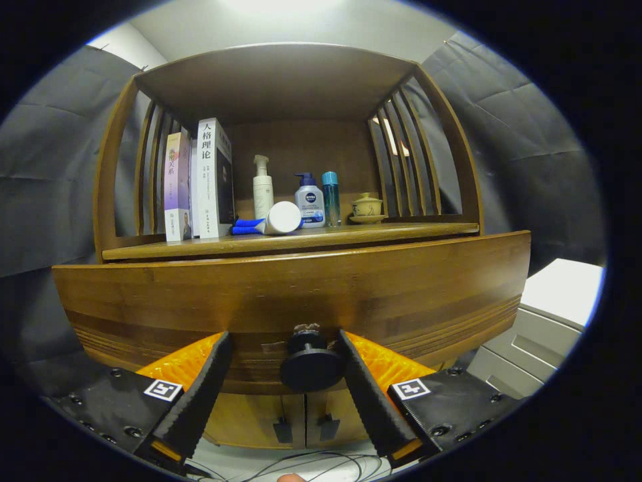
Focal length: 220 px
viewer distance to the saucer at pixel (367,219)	0.477 metres.
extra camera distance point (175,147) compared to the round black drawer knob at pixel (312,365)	0.184 metres.
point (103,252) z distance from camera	0.178 metres.
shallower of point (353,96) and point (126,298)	Point (126,298).
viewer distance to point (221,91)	0.329 metres.
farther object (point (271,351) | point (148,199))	Point (148,199).
